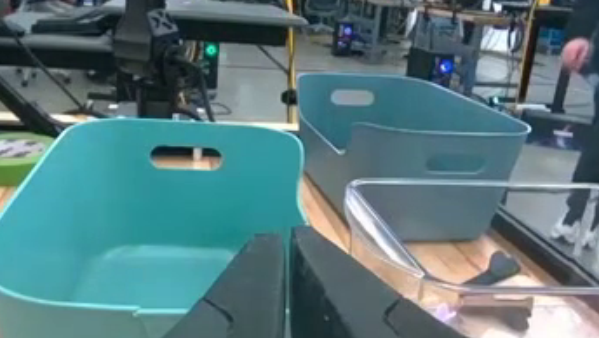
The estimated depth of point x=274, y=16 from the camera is 1204 millimetres.
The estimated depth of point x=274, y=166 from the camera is 479 millimetres.
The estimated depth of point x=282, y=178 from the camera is 482 millimetres.
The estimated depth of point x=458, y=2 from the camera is 4647 millimetres.
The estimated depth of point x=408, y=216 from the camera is 555 millimetres.
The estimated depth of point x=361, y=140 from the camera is 529 millimetres.
